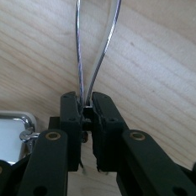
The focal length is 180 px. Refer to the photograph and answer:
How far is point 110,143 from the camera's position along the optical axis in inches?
2.99

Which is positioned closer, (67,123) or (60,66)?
(67,123)

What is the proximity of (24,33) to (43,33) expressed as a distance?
11 millimetres

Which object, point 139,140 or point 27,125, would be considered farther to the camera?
point 27,125

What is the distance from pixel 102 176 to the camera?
0.120 metres

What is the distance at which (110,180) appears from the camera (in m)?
0.120

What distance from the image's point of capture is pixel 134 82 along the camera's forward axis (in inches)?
4.50

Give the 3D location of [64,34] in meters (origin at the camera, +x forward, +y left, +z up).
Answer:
(0.105, 0.020, 0.037)

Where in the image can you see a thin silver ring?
(96, 43)

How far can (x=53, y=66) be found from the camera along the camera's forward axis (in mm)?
107

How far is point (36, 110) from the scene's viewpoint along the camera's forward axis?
0.109m

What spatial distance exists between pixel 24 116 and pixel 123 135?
0.061m

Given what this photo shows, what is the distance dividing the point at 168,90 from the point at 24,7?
0.324 ft

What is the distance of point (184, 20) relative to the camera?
0.373 feet

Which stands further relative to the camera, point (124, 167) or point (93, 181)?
point (93, 181)

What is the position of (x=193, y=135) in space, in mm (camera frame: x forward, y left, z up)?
(124, -59, -23)

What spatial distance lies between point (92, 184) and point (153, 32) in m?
0.101

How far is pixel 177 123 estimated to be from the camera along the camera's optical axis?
0.121m
